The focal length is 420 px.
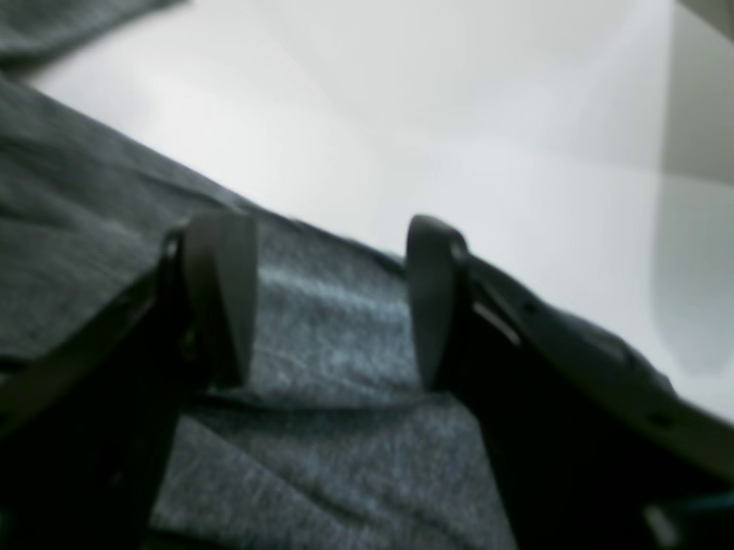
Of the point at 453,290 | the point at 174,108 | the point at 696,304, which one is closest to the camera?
the point at 453,290

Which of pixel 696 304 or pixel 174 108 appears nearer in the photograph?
pixel 174 108

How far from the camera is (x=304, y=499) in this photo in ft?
0.581

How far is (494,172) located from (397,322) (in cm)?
12.9

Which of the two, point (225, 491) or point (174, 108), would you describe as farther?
point (174, 108)

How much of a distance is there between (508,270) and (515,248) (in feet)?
0.055

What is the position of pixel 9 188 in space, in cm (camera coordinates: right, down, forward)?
(-16.2, -3.9, 17.6)

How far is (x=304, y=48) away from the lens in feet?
0.877

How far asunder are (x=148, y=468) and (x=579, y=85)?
15.18 inches

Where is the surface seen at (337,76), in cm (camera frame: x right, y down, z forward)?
(-1.9, -12.7, 26.8)

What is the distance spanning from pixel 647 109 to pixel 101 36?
1.317 ft

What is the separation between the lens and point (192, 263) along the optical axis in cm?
7.7

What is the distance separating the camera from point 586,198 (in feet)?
0.986

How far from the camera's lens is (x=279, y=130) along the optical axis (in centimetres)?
24.0

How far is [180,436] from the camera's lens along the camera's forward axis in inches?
6.74

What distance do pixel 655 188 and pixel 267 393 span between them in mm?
318

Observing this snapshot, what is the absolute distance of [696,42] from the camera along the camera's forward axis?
0.421m

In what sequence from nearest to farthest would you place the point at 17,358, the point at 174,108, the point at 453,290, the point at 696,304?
the point at 453,290 < the point at 17,358 < the point at 174,108 < the point at 696,304

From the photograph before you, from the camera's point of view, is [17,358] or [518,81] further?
[518,81]

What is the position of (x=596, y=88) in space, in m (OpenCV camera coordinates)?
(0.181, -0.148, 0.347)

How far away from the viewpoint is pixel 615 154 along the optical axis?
1.073 feet

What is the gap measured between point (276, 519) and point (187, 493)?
38mm

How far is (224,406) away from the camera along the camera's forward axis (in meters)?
0.182
